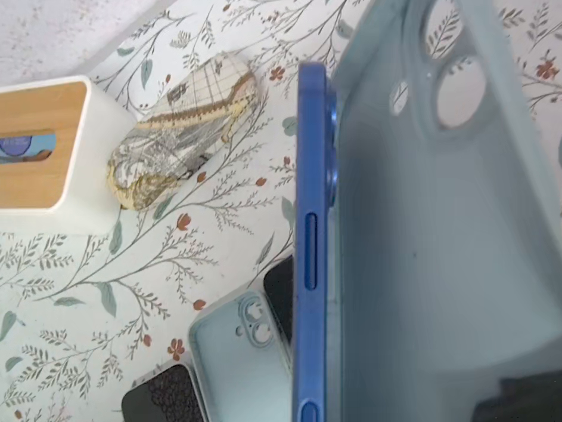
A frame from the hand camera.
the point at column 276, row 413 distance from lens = 28 cm
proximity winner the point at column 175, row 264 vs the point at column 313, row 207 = The point at column 313, row 207
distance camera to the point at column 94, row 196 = 38 cm
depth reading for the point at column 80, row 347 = 37 cm
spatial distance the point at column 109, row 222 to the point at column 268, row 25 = 23 cm
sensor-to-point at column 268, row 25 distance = 40 cm
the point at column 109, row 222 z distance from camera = 40 cm
